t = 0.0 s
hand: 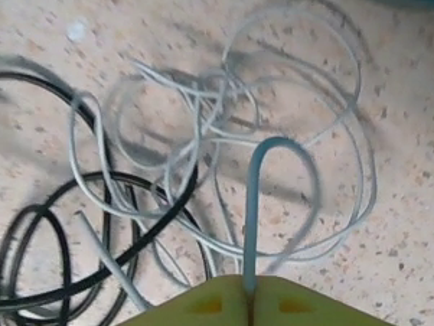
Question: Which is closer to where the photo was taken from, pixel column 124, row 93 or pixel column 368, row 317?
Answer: Pixel column 368, row 317 is closer.

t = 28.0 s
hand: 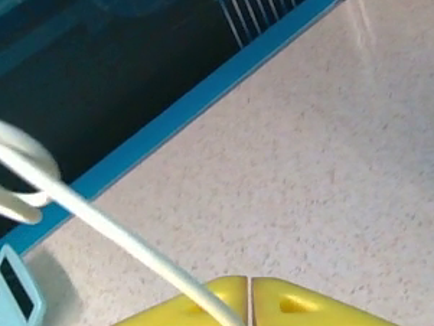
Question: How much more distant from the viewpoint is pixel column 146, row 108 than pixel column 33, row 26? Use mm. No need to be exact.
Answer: Approximately 132 millimetres.

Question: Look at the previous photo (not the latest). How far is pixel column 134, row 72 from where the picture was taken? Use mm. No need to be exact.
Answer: Roughly 219 millimetres.

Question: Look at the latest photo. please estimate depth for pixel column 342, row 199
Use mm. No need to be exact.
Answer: It's 546 millimetres away.

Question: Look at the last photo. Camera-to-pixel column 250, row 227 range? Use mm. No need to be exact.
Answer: I'd estimate 568 millimetres.

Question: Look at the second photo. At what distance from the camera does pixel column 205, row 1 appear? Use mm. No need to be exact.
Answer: 747 millimetres or so.

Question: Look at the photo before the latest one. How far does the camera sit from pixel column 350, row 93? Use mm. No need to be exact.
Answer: I'd say 210 millimetres.

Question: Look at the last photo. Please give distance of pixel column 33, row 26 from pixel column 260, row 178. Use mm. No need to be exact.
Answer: Best guess: 308 millimetres.

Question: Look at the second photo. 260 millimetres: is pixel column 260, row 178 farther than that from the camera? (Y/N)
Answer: Y

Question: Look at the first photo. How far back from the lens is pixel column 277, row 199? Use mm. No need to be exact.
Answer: Around 216 millimetres.

